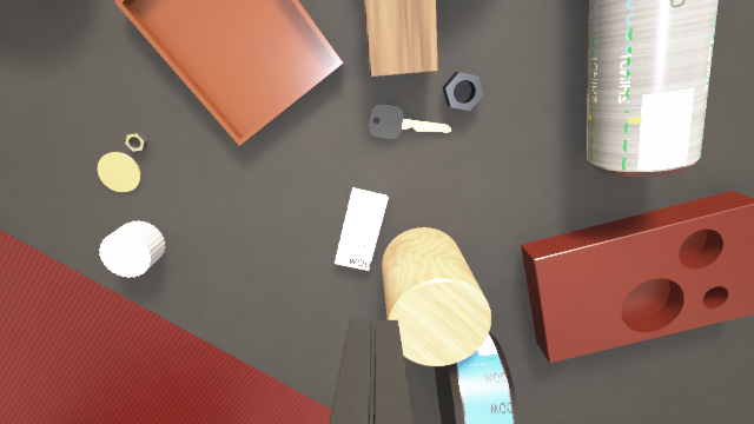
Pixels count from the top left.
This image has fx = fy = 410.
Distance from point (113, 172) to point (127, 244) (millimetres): 44
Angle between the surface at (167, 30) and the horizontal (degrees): 0
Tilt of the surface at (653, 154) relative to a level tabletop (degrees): 22
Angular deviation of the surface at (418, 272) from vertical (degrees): 0
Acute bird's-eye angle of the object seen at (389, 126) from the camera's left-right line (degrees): 8
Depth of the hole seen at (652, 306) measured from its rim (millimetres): 13
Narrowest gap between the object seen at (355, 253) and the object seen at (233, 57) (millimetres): 61
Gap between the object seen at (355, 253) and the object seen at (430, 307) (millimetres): 8
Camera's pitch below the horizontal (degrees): 70
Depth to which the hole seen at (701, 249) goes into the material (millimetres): 13
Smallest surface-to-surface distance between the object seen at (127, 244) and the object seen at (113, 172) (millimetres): 19
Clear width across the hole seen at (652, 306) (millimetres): 41
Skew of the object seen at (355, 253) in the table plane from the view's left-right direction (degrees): 76
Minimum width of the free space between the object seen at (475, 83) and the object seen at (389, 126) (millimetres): 10
